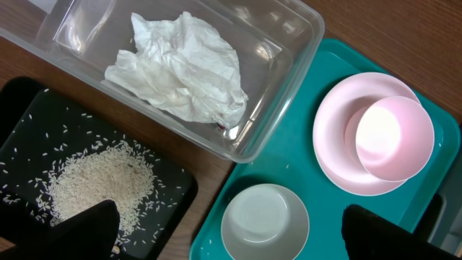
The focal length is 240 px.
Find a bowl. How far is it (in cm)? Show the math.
Position in the image: (265, 222)
Endpoints: (221, 222), (308, 222)
Span in pixels = 308 - 221 = 87 px
Real span: about 12.2 cm
Distance = focal length * real span / span in pixels = 240 * 12.2 / 87 = 33.7 cm
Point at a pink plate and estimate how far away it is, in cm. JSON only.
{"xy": [368, 87], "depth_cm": 36.0}
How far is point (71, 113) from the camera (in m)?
0.324
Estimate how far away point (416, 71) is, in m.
0.382
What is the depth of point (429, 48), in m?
0.383
